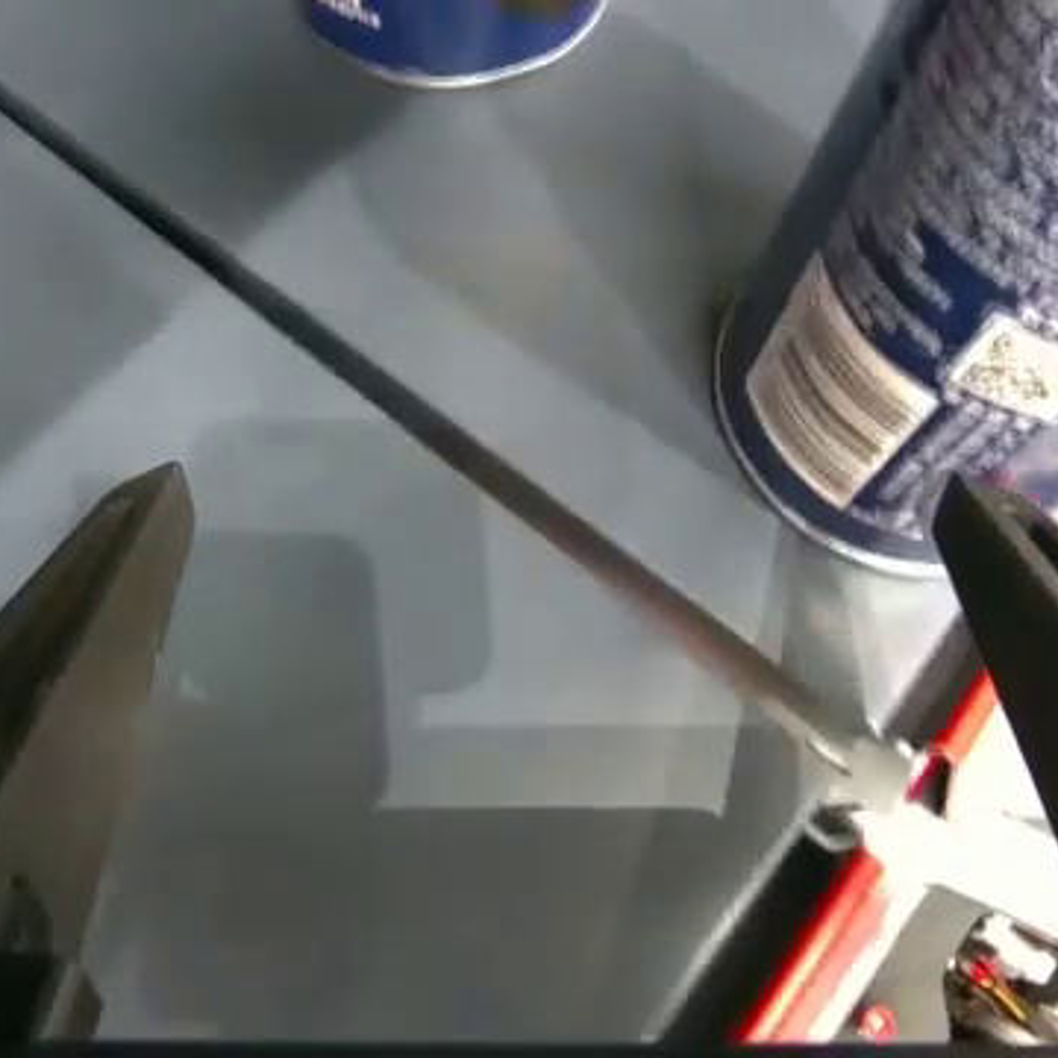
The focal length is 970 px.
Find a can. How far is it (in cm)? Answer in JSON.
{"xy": [424, 42], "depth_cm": 18.1}
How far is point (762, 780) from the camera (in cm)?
14.2
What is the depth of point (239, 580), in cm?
15.3
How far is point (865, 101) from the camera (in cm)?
10.5
